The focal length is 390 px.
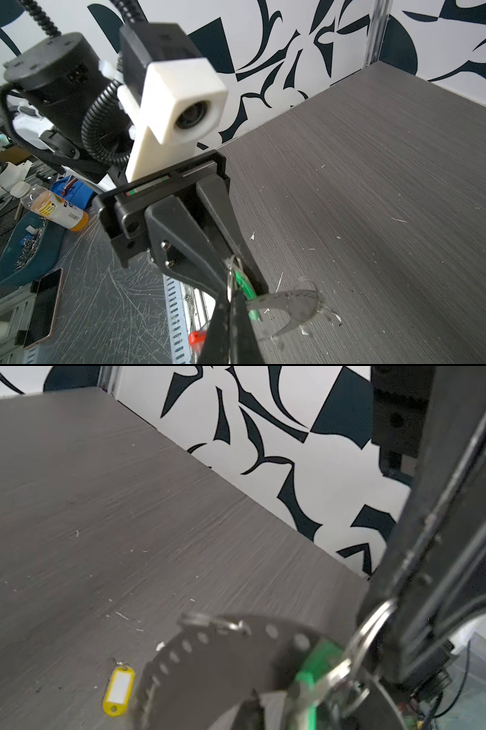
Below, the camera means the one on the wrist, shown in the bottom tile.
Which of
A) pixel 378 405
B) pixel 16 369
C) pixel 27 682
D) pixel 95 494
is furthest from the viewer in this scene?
pixel 16 369

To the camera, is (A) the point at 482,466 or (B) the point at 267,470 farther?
(B) the point at 267,470

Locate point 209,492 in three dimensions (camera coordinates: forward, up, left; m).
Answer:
(0.737, 0.104, 0.058)

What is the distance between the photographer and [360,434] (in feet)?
2.271

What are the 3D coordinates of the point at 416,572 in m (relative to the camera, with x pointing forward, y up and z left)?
(0.076, -0.004, -0.036)

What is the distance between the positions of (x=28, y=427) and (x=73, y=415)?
0.308ft

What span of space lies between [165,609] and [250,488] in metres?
0.411

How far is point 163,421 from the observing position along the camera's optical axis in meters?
0.892

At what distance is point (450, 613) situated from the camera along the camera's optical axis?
8.8 centimetres

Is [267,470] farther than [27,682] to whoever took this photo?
Yes

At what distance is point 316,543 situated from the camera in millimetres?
828

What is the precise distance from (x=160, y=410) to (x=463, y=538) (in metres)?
0.894

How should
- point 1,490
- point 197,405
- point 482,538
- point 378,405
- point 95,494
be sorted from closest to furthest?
point 482,538, point 378,405, point 1,490, point 95,494, point 197,405

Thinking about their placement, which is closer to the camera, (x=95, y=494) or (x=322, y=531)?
(x=95, y=494)

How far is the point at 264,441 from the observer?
2.597 ft

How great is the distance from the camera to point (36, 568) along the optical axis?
48.4 centimetres

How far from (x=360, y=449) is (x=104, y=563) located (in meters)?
0.482

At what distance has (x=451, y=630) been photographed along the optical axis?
0.307 ft

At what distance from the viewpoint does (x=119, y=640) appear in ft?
1.502

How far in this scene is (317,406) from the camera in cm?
71.0

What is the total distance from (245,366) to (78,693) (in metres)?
0.608

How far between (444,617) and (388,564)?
2.1 centimetres

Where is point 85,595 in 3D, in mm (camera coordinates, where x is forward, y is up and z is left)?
(482, -48, 182)
